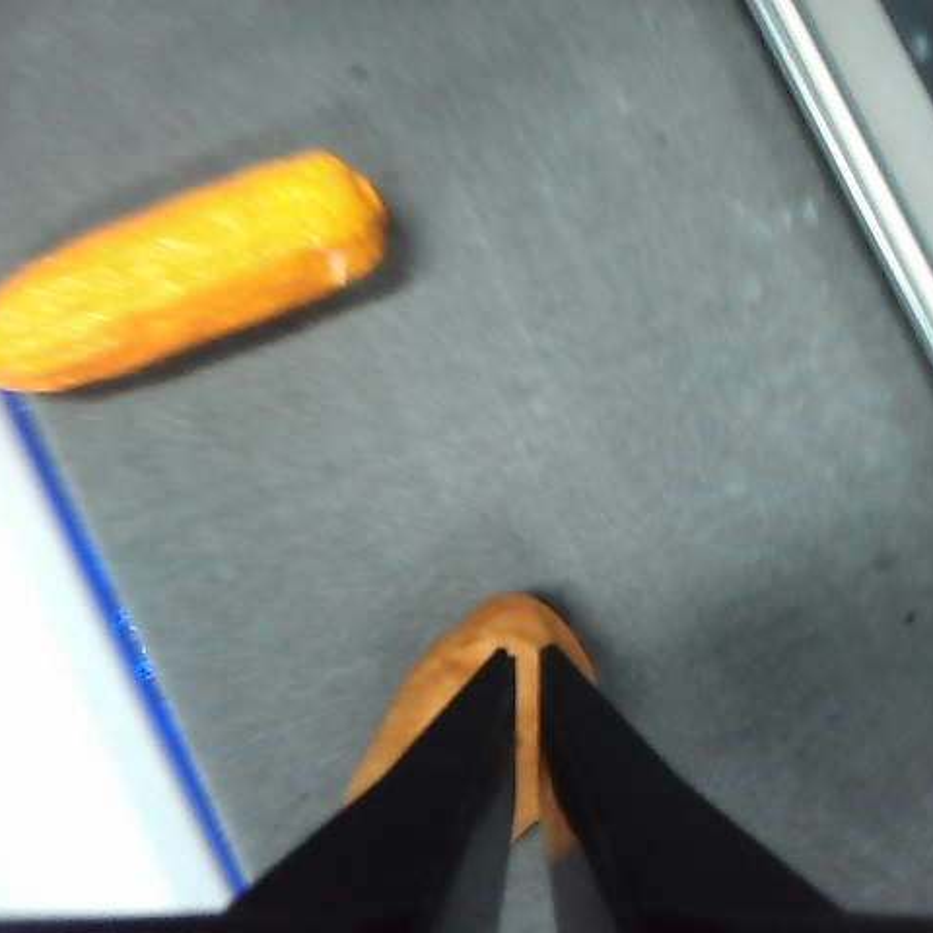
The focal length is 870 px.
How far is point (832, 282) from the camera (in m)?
0.360
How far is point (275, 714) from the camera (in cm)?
29.5
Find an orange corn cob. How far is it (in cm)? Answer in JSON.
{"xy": [177, 273], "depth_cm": 27.1}
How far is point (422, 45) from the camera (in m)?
0.339
